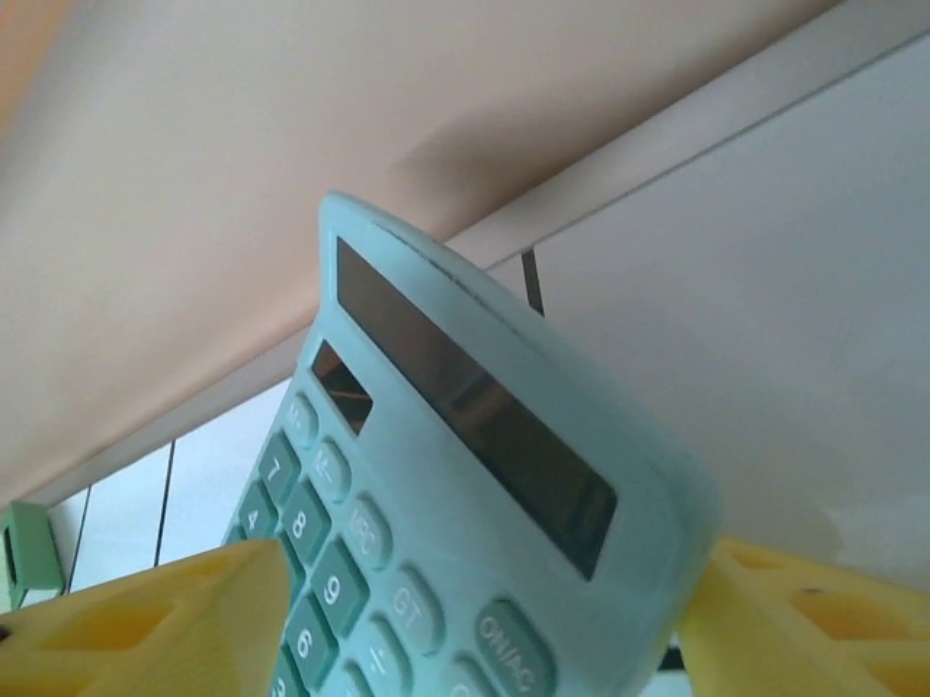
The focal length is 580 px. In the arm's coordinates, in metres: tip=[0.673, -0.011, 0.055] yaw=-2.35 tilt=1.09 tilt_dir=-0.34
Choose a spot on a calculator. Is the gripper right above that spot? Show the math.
Calculator: at (491, 530)
Where the gripper would land: (477, 566)
Gap right in the image ≈ 0.009 m
Gap up in the image ≈ 0.003 m
Image right, in the arm's axes = (cos(yaw), sin(yaw)) = (cos(-2.35), sin(-2.35)) = (-0.703, -0.711)
Image up, in the arm's axes = (-sin(yaw), cos(yaw)) = (0.711, -0.703)
Move = gap right * image right + gap up * image up = 0.009 * (-0.703, -0.711) + 0.003 * (0.711, -0.703) = (-0.004, -0.009) m
New position = tip + move = (0.673, -0.011) + (-0.004, -0.009) = (0.669, -0.020) m
Distance to move = sqrt((-0.004)^2 + (-0.009)^2) = 0.010 m
Lined up (within 0.02 m)? 0.010 < 0.02, so yes
